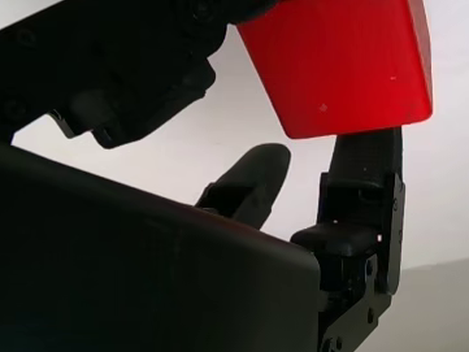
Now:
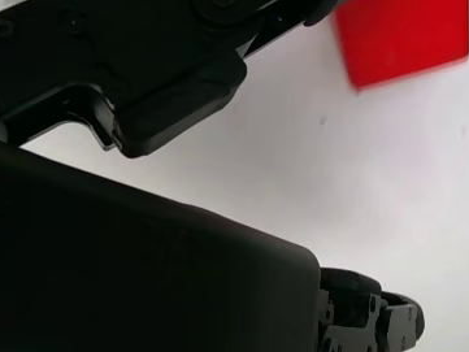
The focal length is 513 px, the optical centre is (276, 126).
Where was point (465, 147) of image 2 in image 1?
out of view
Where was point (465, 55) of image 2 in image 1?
moved
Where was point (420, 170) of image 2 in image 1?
out of view
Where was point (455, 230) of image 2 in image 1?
out of view
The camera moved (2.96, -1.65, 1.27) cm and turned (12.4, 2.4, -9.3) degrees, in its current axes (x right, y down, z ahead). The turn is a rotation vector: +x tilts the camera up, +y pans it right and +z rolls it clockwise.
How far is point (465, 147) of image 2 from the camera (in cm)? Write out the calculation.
Same point in image 1: out of view, so can't triangulate
Estimated depth ≈ 29.9 cm
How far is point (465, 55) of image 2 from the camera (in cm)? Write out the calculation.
Same point in image 1: it moved, so can't triangulate
Estimated depth ≈ 19.1 cm
